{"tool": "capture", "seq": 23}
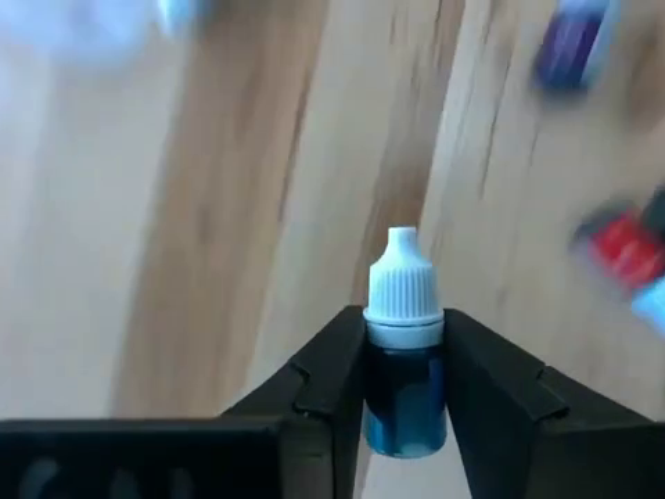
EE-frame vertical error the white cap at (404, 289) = 0.7 in up
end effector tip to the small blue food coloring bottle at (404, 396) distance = 0.8 in
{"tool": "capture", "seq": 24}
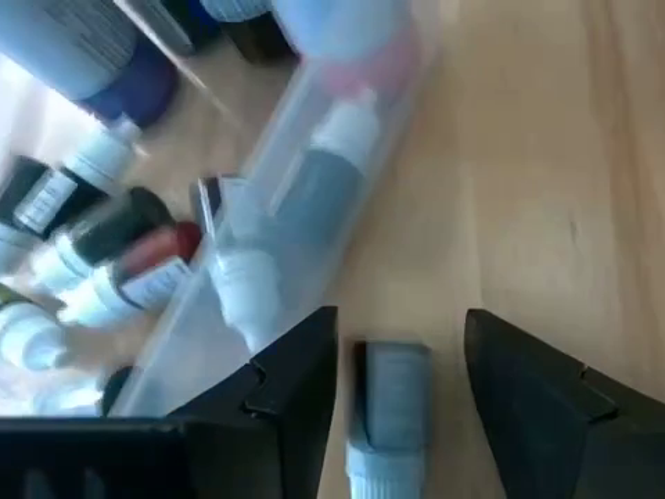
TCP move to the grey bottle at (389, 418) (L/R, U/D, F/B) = 0.2 in left, 0.6 in down and 0.5 in back
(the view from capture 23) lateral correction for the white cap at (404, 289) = 0.1 in left
